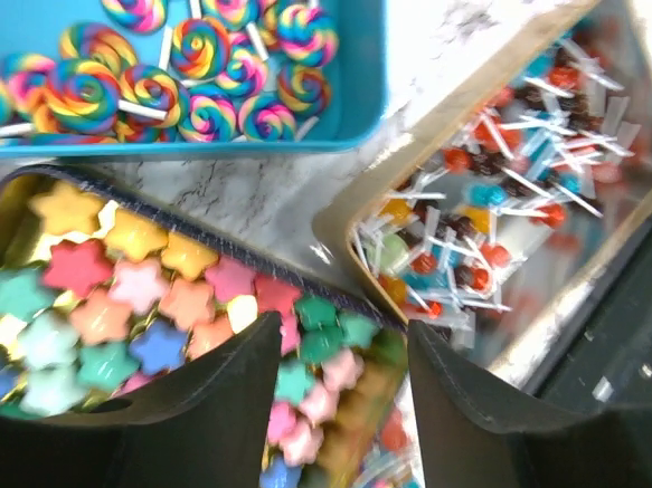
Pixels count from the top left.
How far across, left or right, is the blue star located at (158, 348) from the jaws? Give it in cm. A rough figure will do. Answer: About 8 cm left, I think.
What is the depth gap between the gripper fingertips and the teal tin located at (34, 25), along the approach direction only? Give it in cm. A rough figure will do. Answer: Looks like 10 cm.
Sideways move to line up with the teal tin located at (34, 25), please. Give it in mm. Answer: 117 mm left, more or less.
